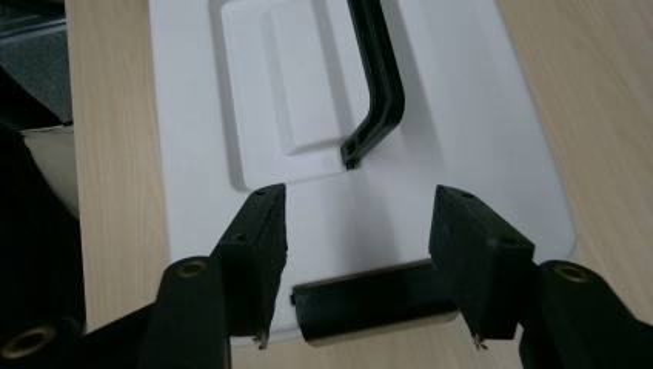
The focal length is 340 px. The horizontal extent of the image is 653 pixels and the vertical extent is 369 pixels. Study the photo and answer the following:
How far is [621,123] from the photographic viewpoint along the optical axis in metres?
0.290

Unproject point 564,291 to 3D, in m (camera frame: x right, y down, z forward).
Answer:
(0.044, 0.020, 0.062)

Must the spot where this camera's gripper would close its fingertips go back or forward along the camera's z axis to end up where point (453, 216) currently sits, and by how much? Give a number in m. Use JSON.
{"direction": "back", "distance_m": 0.026}

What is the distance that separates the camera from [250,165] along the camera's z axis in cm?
15.8

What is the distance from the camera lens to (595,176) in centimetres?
28.3

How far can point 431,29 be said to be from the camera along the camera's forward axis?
15.9cm

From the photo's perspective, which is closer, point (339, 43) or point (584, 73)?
point (339, 43)

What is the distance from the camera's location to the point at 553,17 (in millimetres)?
314

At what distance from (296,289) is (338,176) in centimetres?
5.2

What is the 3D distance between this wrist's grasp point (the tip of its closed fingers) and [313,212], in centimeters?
3.7

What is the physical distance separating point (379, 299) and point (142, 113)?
30.1cm

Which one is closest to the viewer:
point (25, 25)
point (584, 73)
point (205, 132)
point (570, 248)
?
point (570, 248)

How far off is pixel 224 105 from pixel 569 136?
29.2 cm

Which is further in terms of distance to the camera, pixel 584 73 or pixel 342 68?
pixel 584 73

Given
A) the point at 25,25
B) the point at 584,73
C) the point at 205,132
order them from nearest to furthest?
the point at 205,132
the point at 584,73
the point at 25,25

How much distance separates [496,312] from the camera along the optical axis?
73mm

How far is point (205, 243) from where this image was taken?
147 mm

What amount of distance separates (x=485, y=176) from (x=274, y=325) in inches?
4.28

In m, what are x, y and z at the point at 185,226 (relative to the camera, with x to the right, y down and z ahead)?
(-0.063, 0.019, 0.149)

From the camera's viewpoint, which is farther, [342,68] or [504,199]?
[342,68]

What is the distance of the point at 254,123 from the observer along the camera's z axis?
162 millimetres

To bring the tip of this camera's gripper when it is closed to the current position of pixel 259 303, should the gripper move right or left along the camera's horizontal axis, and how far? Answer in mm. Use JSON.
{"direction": "left", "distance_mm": 23}

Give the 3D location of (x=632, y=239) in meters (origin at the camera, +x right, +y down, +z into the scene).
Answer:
(0.249, 0.045, 0.270)

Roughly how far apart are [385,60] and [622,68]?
31.9 centimetres

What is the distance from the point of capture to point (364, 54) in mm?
118

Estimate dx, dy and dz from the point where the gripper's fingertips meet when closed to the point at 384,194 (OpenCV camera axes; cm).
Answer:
(1.6, -0.2, 3.3)

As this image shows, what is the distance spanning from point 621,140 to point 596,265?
111 mm
